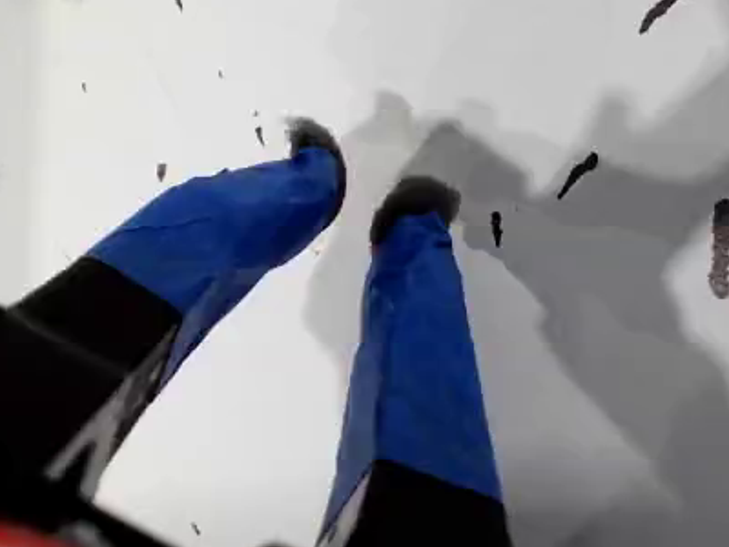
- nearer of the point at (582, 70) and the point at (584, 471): The point at (582, 70).
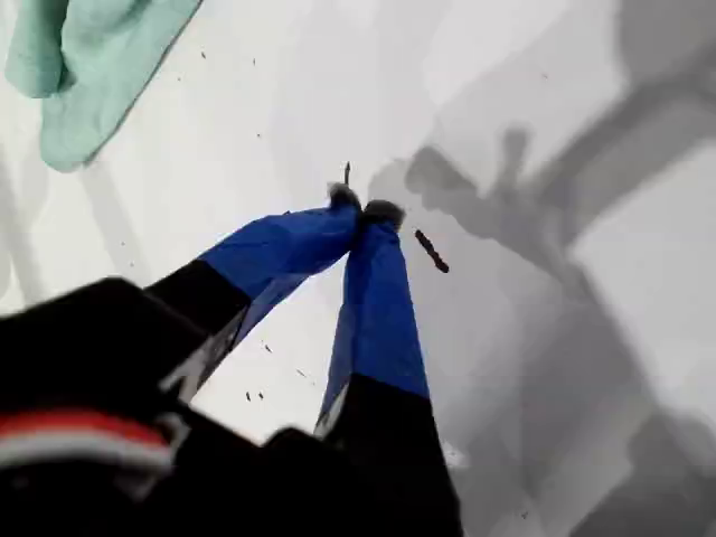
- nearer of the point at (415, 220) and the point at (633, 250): The point at (633, 250).
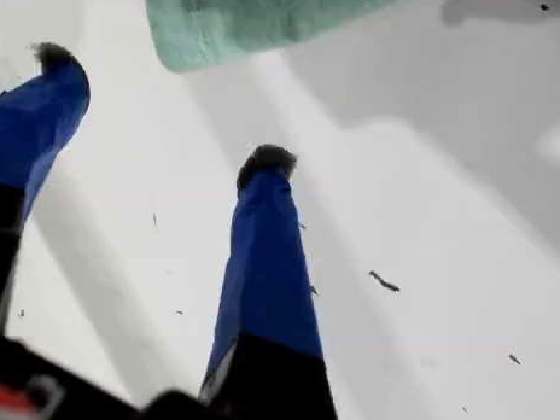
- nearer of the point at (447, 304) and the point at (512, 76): The point at (512, 76).
